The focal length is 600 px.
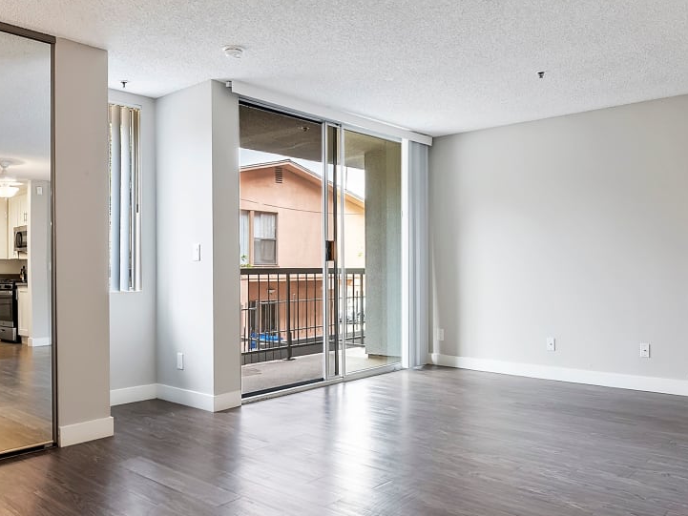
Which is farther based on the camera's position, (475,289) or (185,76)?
(475,289)

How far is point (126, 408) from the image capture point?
14.8 feet

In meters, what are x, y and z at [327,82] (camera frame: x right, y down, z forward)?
(-0.12, -1.30, 4.49)

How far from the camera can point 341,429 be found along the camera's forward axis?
3.87m

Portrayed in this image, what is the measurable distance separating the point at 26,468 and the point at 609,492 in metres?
2.91

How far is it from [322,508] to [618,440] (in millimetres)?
2007

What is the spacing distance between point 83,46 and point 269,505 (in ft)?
9.41

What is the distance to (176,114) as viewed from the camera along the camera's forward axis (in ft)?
15.6

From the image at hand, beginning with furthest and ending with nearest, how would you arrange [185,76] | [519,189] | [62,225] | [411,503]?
[519,189] > [185,76] > [62,225] > [411,503]

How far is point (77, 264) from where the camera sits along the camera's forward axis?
3.67 meters

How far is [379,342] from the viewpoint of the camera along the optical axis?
625 centimetres

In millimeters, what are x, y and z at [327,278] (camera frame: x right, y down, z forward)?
(-140, 180, 5401)

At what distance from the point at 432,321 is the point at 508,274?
1.06 metres

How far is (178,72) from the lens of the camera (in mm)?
4250

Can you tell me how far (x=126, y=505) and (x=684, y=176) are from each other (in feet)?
15.2

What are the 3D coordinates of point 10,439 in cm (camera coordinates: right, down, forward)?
(-186, 101, 342)

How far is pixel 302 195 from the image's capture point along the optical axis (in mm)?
5416

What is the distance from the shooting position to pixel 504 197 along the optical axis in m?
5.91

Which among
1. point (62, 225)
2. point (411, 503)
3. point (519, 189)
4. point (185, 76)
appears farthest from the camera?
point (519, 189)

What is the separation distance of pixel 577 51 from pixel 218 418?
3414mm

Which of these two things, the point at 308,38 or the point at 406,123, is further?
the point at 406,123

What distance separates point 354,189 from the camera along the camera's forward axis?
578 cm

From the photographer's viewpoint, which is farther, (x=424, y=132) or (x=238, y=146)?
(x=424, y=132)
